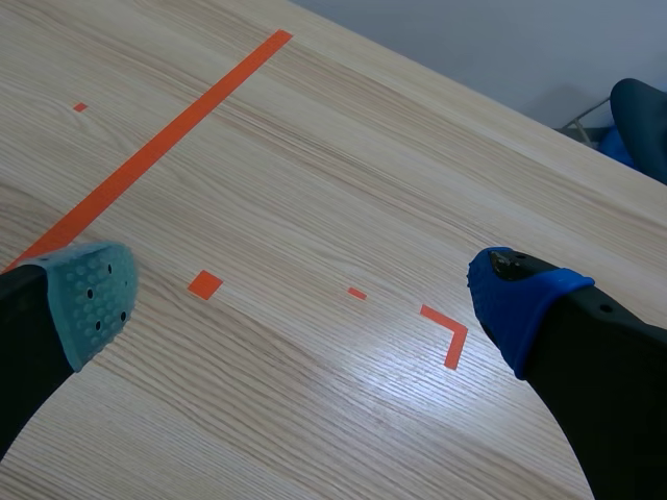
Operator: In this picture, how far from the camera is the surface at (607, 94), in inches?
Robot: 46.6 in.
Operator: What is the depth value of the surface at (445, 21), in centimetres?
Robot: 103.1 cm.
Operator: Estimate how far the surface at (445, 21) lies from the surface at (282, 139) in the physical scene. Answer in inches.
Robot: 33.6 in.
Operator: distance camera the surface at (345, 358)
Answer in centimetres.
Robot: 30.8 cm.
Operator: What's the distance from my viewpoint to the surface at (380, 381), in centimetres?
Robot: 30.6 cm.
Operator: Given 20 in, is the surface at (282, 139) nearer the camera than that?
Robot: Yes.
